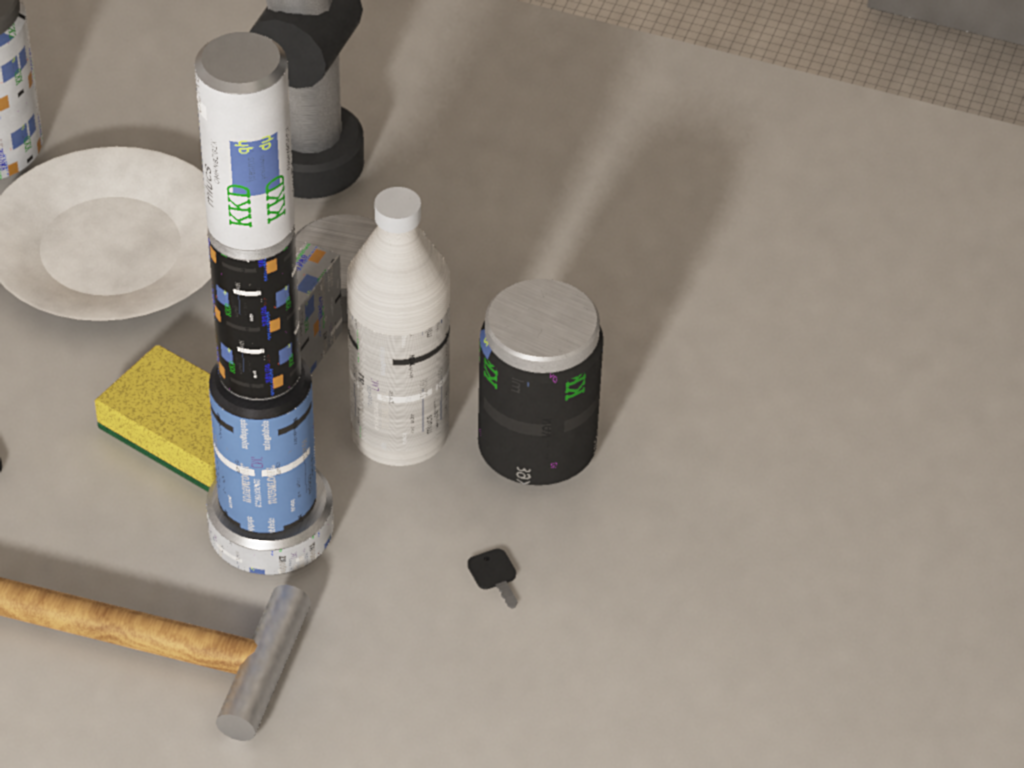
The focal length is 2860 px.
1. The point at (962, 456) — depth? No need to be exact.
2.0 metres
2. The bottle at (399, 337) — depth? No need to be exact.
1.9 metres
3. The jar at (539, 382) — depth? No need to be exact.
1.9 metres
4. The can at (264, 455) — depth? No need to be exact.
1.8 metres
